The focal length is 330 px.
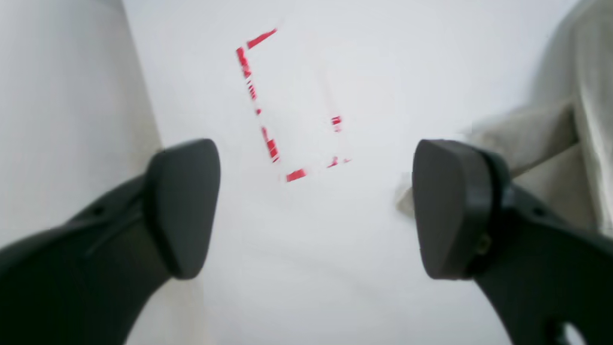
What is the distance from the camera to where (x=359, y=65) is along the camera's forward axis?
0.298 m

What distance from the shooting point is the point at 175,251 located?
0.275ft

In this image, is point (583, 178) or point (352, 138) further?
point (352, 138)

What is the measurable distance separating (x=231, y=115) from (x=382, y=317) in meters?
0.261

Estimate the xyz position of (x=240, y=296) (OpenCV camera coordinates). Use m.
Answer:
(-0.072, 0.138, 0.363)

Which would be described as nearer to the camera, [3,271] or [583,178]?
[3,271]

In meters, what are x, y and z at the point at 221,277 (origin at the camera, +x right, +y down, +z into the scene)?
(-0.096, 0.121, 0.377)

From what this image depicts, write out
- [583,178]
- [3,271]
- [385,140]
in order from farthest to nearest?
[385,140], [583,178], [3,271]

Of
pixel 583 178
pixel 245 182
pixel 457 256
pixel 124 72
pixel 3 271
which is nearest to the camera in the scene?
pixel 3 271

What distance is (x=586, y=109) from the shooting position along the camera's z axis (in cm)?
21.3

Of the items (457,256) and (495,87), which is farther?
(495,87)

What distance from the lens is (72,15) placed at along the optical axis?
21.20 inches

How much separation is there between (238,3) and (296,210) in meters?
0.238

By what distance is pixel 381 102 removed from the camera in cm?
28.7

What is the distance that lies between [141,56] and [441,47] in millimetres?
387

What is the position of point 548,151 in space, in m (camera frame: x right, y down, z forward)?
(0.172, -0.015, 0.221)

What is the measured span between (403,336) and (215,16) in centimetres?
39.1

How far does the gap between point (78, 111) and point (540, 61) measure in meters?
0.593

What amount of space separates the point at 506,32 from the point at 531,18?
0.018 m

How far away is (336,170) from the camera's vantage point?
307mm

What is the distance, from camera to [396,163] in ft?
0.917

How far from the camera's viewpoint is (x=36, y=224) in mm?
448

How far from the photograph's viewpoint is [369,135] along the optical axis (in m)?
0.292
